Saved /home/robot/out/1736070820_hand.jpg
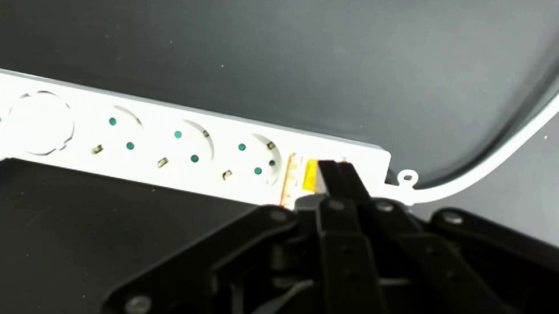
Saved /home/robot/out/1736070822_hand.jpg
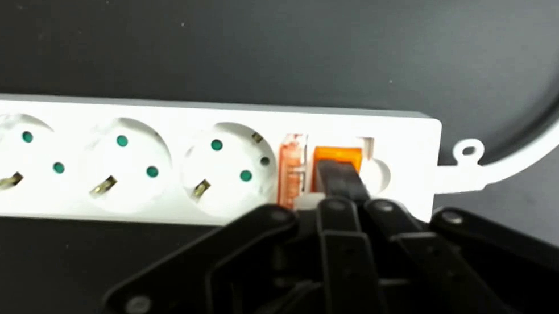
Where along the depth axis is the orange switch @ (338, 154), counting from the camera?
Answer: 17.4 centimetres.
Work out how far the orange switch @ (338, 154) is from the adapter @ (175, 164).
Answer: 6.9 centimetres.
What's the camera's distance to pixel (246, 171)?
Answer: 18.6 centimetres.
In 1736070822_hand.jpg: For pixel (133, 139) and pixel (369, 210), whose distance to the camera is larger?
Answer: Pixel (133, 139).
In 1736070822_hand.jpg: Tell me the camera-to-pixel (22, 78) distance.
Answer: 20.3 centimetres.
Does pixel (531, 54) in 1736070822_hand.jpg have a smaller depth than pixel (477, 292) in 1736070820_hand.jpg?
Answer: Nope.
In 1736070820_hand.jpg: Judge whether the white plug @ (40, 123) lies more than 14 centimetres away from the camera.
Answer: Yep.
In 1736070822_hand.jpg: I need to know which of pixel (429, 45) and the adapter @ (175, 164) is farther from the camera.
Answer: Pixel (429, 45).
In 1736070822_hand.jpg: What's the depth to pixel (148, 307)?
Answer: 8.5 centimetres.
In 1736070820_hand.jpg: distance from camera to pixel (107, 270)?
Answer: 30.5 centimetres.
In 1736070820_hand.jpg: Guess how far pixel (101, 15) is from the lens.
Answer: 27.4 centimetres.
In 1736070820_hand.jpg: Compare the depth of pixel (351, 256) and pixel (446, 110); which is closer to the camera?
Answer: Pixel (351, 256).
